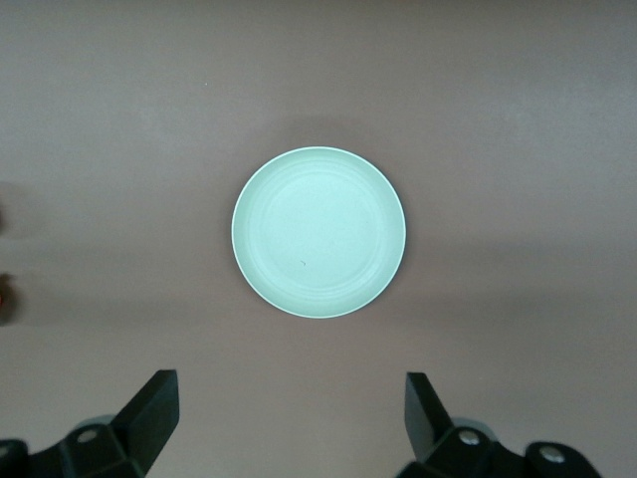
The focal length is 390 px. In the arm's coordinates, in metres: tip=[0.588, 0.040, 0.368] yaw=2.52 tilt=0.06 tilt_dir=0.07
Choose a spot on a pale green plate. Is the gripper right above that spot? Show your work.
Pale green plate: at (319, 218)
Where the gripper would land: (322, 243)
Gap right in the image ≈ -0.004 m
Gap up in the image ≈ 0.034 m
Image right, in the arm's axes = (cos(yaw), sin(yaw)) = (cos(2.52), sin(2.52)) = (-0.813, 0.582)
Image up, in the arm's axes = (-sin(yaw), cos(yaw)) = (-0.582, -0.813)
Move = gap right × image right + gap up × image up = -0.004 × (-0.813, 0.582) + 0.034 × (-0.582, -0.813) = (-0.017, -0.030) m
Target = tip + move = (0.588, 0.040) + (-0.017, -0.030) = (0.571, 0.010) m
Length of the move = √((-0.017)² + (-0.030)²) = 0.034 m
Lined up (within 0.02 m)? 0.034 ≥ 0.02, so no
